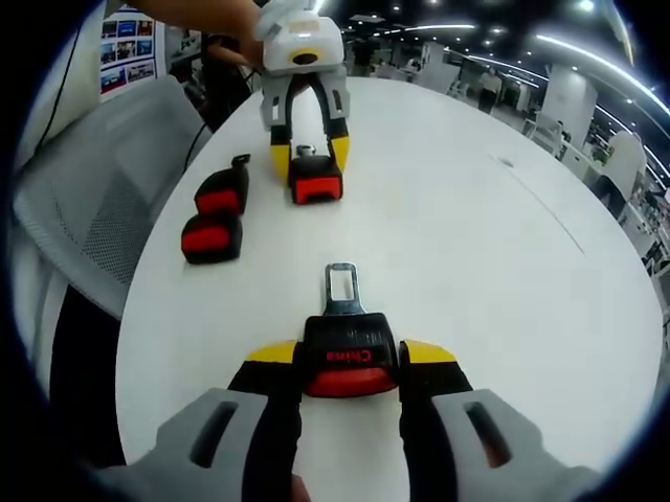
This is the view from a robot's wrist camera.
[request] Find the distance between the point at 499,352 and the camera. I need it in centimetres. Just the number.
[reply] 12.6
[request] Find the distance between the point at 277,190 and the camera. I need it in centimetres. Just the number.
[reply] 24.7
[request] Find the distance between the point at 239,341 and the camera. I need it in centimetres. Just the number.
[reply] 12.9
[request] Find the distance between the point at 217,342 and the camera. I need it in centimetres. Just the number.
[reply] 12.5
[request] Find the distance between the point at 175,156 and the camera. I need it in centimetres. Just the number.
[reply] 30.9
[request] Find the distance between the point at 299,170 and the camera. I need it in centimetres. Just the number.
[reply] 21.2
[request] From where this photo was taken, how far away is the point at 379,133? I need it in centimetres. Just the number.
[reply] 37.9
